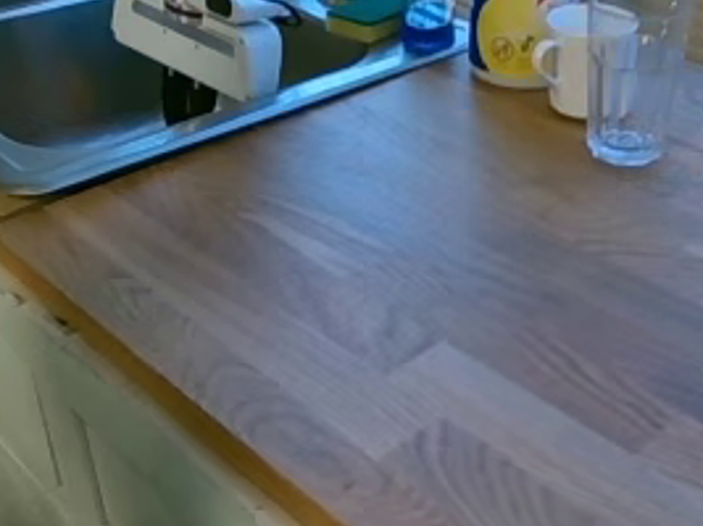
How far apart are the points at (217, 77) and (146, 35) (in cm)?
10.2
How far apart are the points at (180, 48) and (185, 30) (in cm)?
2.0
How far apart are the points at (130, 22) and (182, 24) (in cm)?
7.5
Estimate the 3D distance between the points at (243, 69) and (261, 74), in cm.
1.8
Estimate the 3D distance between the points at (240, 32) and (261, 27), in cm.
2.5
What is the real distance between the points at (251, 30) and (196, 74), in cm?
9.1
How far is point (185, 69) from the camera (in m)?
1.023
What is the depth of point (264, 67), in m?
0.977
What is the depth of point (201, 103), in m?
1.046
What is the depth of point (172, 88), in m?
1.052
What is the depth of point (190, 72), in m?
1.019
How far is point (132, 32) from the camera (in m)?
1.051
